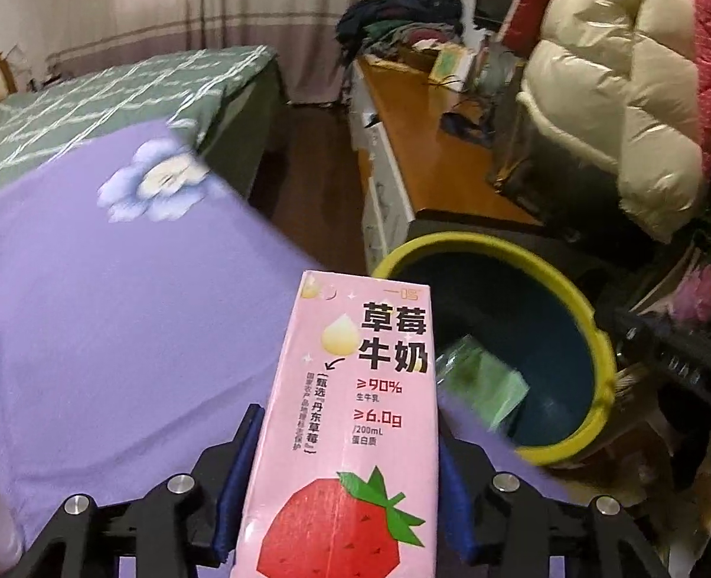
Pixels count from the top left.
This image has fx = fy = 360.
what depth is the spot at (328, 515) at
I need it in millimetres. Maybe 73 mm.
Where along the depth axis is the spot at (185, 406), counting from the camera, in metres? 0.151 m, roughly.
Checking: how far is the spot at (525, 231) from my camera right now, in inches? It's 25.4 in away.
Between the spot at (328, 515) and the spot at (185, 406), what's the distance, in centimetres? That's roughly 10.8 cm.
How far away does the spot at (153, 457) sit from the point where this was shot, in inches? 5.2 in, roughly.
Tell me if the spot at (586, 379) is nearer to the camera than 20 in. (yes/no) yes
